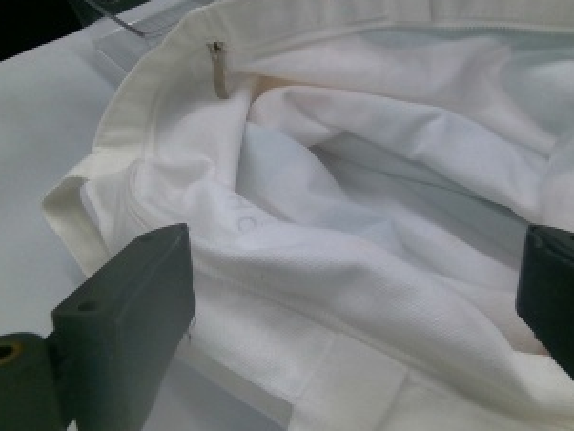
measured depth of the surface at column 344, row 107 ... 232 millimeters
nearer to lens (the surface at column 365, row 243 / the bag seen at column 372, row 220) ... the surface at column 365, row 243
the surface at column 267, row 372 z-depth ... 126 millimeters
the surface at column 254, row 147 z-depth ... 230 millimeters
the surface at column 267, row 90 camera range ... 273 millimeters
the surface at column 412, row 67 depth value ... 238 millimeters
